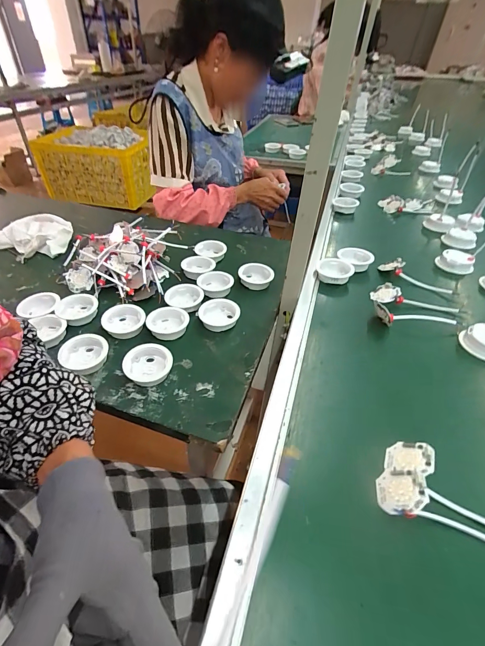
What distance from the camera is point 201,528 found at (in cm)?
47.3

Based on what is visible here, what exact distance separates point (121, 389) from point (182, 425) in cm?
11.4

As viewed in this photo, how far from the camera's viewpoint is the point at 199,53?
93.9 centimetres

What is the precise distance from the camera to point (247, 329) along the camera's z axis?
58.7 centimetres

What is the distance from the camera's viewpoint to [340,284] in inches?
26.38

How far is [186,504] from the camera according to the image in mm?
483

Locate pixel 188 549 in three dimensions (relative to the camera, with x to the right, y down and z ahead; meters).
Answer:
(-0.082, 0.340, 0.447)

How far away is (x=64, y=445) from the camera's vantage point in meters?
0.251

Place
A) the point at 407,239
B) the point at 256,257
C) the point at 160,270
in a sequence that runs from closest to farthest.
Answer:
the point at 160,270
the point at 256,257
the point at 407,239

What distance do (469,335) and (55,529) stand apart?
24.49 inches

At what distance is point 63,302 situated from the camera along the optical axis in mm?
582

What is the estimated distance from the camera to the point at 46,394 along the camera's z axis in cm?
28.2

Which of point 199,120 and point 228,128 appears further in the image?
point 228,128

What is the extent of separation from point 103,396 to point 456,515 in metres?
0.451

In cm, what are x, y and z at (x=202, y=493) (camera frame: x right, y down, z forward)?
(-7.0, 29.1, 51.7)

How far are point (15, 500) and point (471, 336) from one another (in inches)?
27.10

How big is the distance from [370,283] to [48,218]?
2.609 ft

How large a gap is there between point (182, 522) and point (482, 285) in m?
0.756

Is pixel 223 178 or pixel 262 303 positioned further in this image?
pixel 223 178

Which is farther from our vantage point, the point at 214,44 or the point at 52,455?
the point at 214,44

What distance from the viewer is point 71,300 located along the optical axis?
58.7 cm

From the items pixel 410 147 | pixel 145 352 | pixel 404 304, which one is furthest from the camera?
pixel 410 147

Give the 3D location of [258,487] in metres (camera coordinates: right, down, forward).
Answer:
(0.016, 0.179, 0.334)
